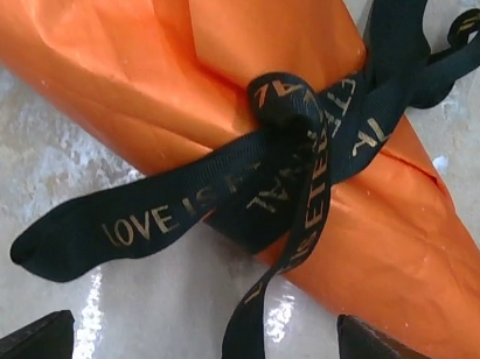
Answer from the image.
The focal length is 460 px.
Left or right: which way must the jaws travel to line up with the orange paper located at [147, 53]?
(1) left (2) right
(1) left
The orange paper located at [147, 53]: how far in front of the fingers, along the direction the hand points?
(1) 12 mm (2) 55 mm (3) 25 mm
(2) 55 mm
